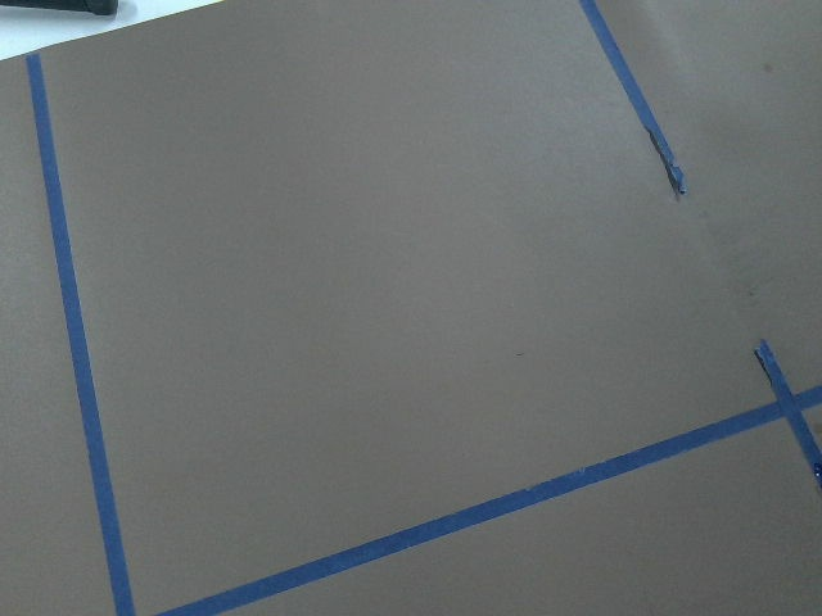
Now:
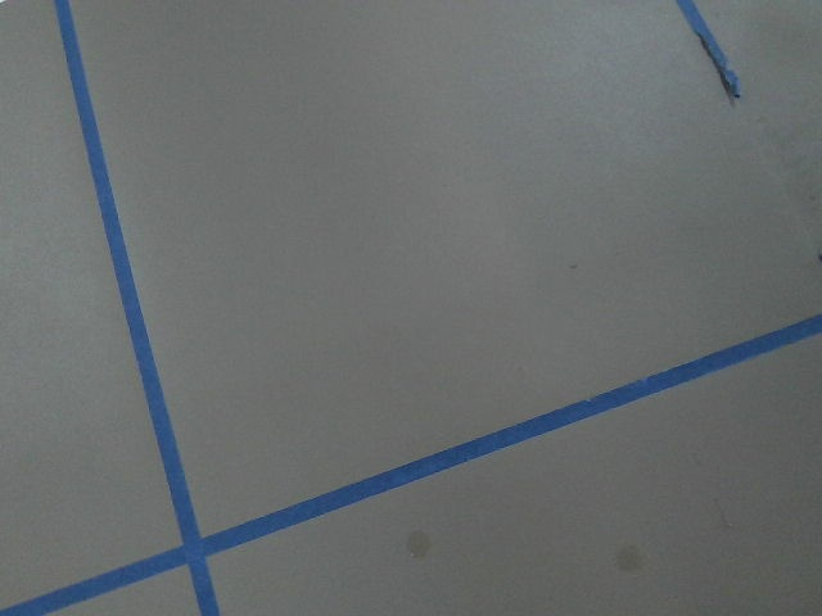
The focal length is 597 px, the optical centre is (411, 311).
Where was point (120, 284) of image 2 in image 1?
[73, 356]
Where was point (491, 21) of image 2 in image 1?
[450, 109]
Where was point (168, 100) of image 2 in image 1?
[133, 174]
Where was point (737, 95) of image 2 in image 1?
[683, 191]
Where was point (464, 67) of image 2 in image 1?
[422, 153]
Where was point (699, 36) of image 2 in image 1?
[648, 132]
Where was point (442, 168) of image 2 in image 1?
[396, 252]
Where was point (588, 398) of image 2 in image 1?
[528, 487]
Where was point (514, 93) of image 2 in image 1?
[469, 180]
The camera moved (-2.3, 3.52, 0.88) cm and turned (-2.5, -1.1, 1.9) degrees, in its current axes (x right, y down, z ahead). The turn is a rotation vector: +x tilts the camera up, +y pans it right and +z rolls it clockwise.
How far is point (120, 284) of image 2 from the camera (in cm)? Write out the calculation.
Match in image 1: (73, 356)
Lens distortion: small
Without the rotation = (73, 356) rotated by (2.5, 1.1, -1.9) degrees = (90, 340)
Shift in y = 340 - 284 = 56 px
Pixels from centre = 340 - 311 = 29 px
Depth = (focal length · move down - pixels from centre · move ahead) / shift = (597 · 3.52 - 29 · 0.88) / 56 = (2101.44 - 25.52) / 56 = 2075.92 / 56 = 37.1 cm
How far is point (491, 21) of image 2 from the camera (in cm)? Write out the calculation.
Match in image 1: (450, 109)
Lens distortion: small
Without the rotation = (450, 109) rotated by (2.5, 1.1, -1.9) degrees = (455, 78)
Shift in y = 78 - 21 = 57 px
Pixels from centre = 78 - 311 = -233 px
Depth = (focal length · move down - pixels from centre · move ahead) / shift = (597 · 3.52 - (-233) · 0.88) / 57 = (2101.44 - (-205.04)) / 57 = 2306.48 / 57 = 40.5 cm
